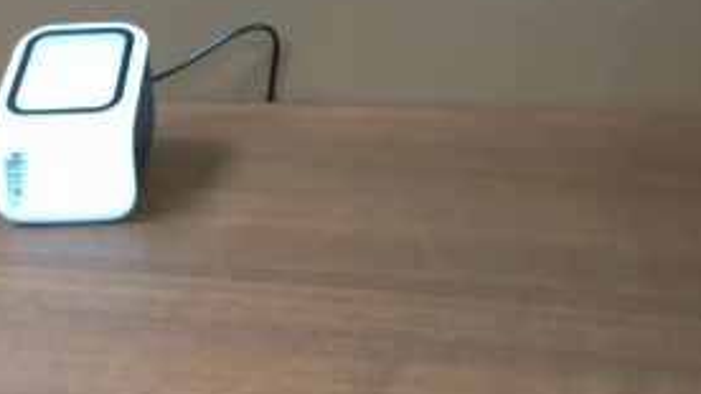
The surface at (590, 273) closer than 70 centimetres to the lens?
yes
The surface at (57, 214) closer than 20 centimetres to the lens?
no
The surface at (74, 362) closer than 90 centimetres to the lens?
yes
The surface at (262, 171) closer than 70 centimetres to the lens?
yes
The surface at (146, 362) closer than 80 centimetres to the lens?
yes
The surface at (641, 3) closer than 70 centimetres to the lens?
yes
